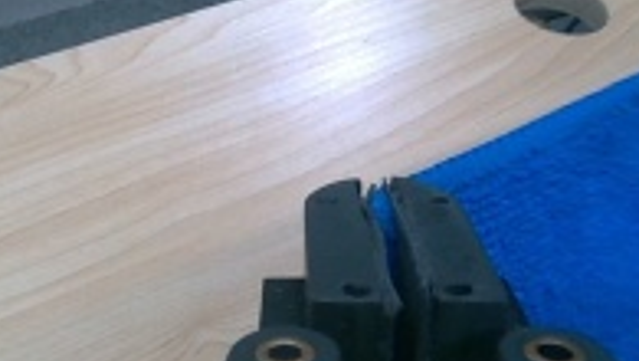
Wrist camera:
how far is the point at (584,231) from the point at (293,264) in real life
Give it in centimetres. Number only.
12.5
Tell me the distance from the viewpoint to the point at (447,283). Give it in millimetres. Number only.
81
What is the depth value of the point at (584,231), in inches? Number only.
6.1
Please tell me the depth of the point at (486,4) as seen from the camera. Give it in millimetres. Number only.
380
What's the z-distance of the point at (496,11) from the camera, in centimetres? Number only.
37.5
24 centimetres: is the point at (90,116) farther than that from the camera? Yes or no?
Yes.
